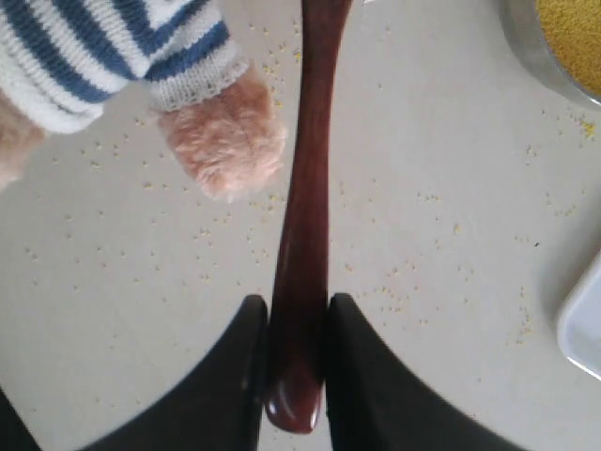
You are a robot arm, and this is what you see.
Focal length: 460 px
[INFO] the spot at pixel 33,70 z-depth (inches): 5.9
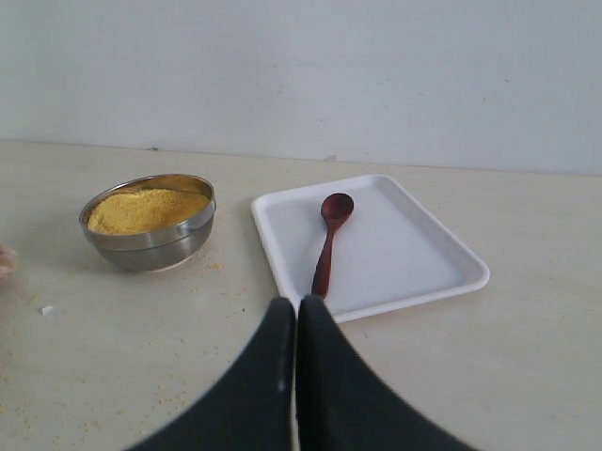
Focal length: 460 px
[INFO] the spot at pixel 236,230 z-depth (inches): 22.0
